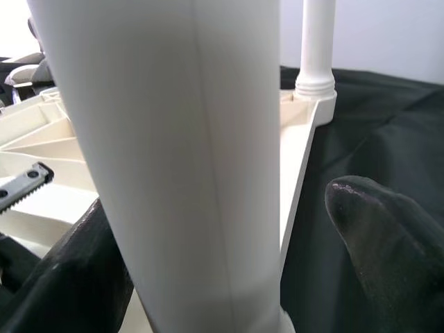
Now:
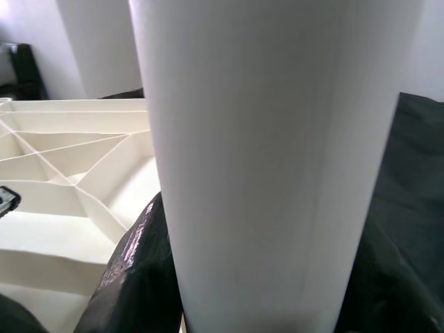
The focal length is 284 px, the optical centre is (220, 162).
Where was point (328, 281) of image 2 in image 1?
[248, 266]
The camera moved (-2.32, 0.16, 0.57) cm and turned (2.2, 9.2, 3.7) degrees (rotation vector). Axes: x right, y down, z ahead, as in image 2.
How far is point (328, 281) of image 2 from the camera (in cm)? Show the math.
Same point in image 1: (248, 266)
Lens distortion: small
With the camera's turn undone = (248, 266) rotated by (-2.2, -9.2, -3.7) degrees = (209, 277)
Parallax in x = 209 - 328 = -119 px
Pixels from centre = 209 - 220 = -11 px
Depth = (focal length × move right - pixels from centre × move ahead) / parallax = (284 × (-2.32) - (-11) × 0.57) / (-119) = (-658.88 - (-6.27)) / (-119) = -652.61 / (-119) = 5.5 cm
